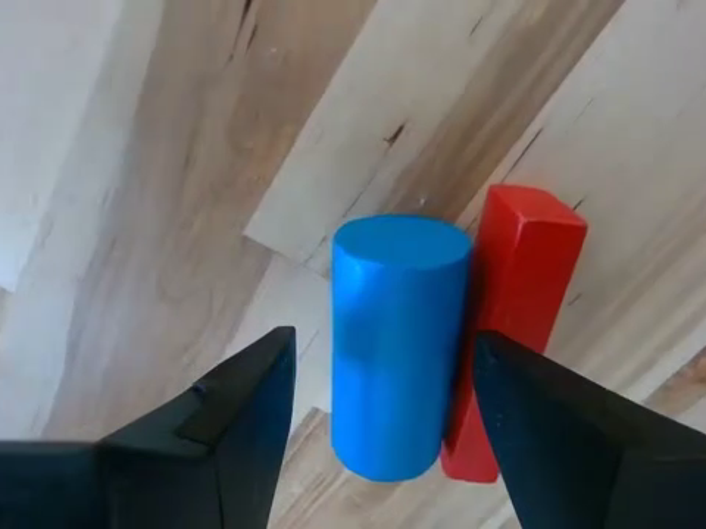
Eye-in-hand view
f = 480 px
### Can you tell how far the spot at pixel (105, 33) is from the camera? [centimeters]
9.9

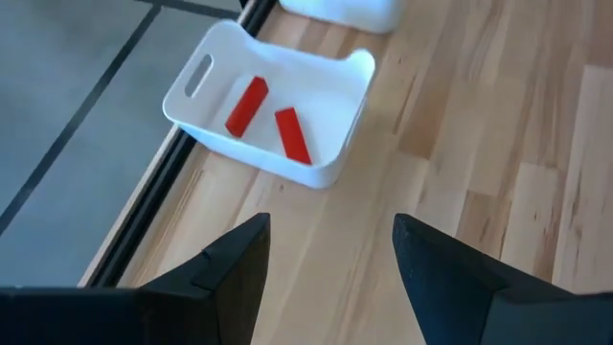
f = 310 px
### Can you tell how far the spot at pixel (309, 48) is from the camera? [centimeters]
42.3

